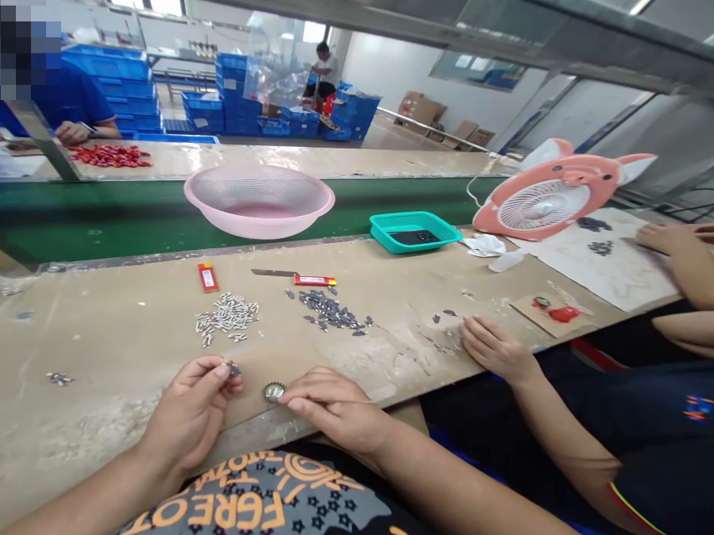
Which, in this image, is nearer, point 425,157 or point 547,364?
point 547,364

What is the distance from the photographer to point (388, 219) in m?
0.669

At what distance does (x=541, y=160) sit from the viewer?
70.5cm

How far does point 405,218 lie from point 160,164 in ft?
2.582

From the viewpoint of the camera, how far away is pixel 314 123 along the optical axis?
9.507 feet

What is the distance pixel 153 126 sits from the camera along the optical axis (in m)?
1.300

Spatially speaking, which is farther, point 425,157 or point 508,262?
point 425,157

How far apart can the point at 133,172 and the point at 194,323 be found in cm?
68.2

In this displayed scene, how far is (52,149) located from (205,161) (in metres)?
0.406

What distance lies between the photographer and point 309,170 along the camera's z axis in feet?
2.981

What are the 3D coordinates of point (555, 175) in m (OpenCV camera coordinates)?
(0.444, -0.289, 0.728)

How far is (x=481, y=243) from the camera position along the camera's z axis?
2.536ft

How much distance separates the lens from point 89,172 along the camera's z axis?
0.534 meters

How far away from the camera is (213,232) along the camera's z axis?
1.707 ft

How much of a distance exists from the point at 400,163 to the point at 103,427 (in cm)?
140.6

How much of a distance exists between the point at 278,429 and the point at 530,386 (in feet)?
1.260

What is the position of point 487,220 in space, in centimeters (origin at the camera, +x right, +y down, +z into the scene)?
(35.4, -18.2, 84.0)

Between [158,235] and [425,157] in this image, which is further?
[425,157]

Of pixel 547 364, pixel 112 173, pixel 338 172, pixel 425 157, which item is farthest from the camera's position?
pixel 425 157

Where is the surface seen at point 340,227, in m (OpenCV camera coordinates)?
(-0.050, -0.145, 0.680)

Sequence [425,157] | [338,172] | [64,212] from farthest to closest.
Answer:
1. [425,157]
2. [338,172]
3. [64,212]

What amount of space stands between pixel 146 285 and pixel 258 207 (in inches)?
13.50

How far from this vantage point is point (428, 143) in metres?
4.304
